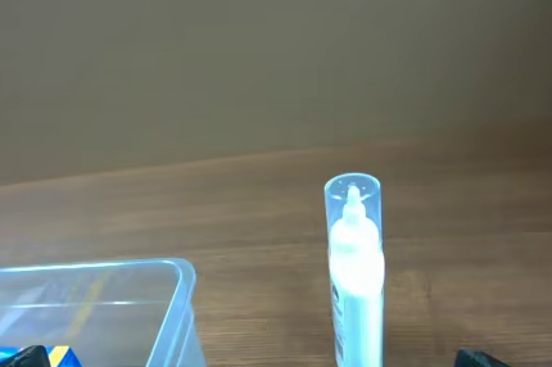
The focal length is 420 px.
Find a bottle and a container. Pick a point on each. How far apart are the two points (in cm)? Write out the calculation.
Bottle: at (353, 189), depth ~ 21.1 cm
Container: at (108, 308), depth ~ 29.6 cm
Offset in the image plane ~ 17.5 cm
Depth offset = 29.6 - 21.1 = 8.5 cm
Total distance = sqrt(offset in the image plane**2 + depth offset**2) = sqrt(17.5**2 + 8.5**2) = 19.5 cm
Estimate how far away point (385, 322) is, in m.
0.315
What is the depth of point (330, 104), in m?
0.567
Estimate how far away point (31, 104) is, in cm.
60.0
